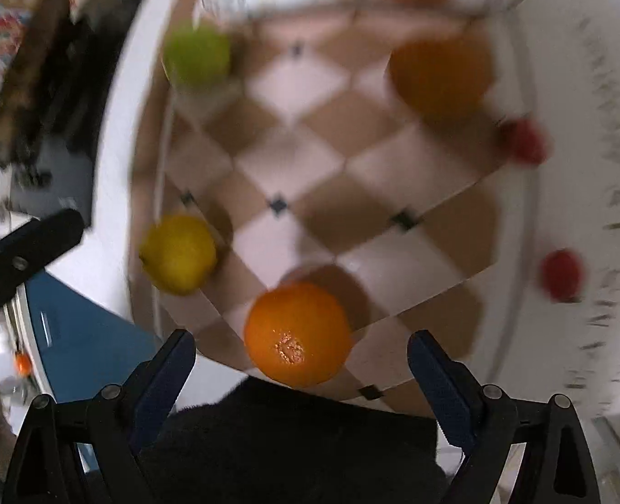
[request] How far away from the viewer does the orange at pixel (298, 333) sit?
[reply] Maybe 5.8 inches.
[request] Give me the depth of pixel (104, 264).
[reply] It's 10.9 inches away.
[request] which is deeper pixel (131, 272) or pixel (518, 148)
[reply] Pixel (131, 272).
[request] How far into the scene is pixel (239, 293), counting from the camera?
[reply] The camera is 8.2 inches from pixel (239, 293).
